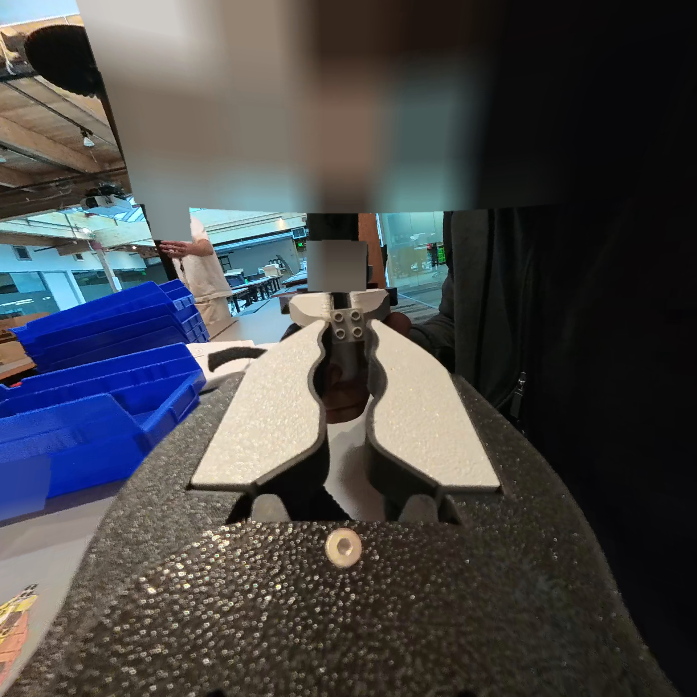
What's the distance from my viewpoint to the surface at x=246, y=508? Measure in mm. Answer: 62
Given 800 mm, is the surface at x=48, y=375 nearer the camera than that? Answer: Yes
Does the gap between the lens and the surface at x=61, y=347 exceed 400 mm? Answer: Yes
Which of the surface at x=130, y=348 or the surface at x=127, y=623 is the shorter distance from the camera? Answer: surface at x=127, y=623
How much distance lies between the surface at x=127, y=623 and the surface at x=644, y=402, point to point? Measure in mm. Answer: 211
